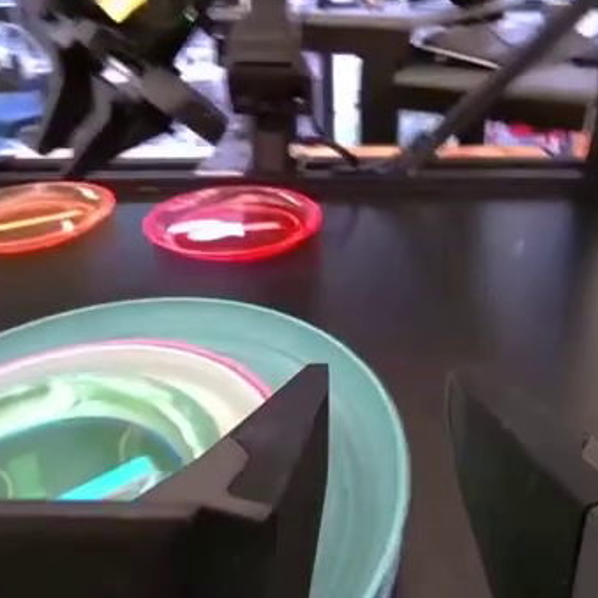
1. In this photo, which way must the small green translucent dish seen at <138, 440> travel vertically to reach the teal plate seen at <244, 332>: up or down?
Up
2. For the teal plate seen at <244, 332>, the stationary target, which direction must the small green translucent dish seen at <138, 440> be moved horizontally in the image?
Right
